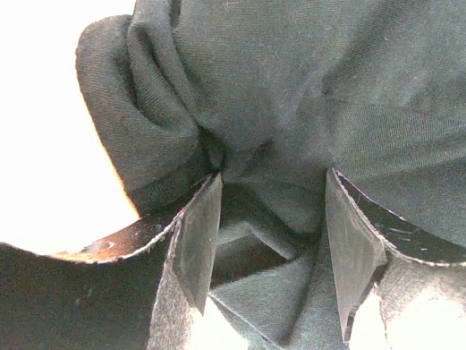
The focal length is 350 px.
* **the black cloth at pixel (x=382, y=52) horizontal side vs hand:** right
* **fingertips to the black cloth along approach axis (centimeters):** 1.5
